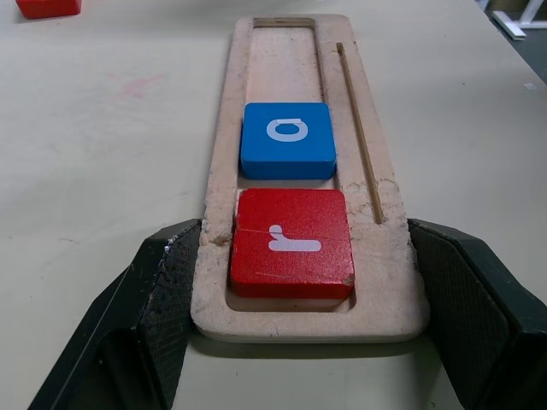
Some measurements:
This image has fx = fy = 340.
| depth to the spot at pixel x=210, y=340 | 3 inches |
| the spot at pixel x=473, y=147 vs the spot at pixel x=508, y=67 closest | the spot at pixel x=473, y=147 |
| the spot at pixel x=257, y=330 ↔ the spot at pixel x=508, y=67 distance | 7 inches |
| the spot at pixel x=257, y=330 camera distance | 3 inches |
| distance camera to the spot at pixel x=263, y=212 | 4 inches |
| line length the spot at pixel x=473, y=147 to the spot at pixel x=263, y=212 | 3 inches |
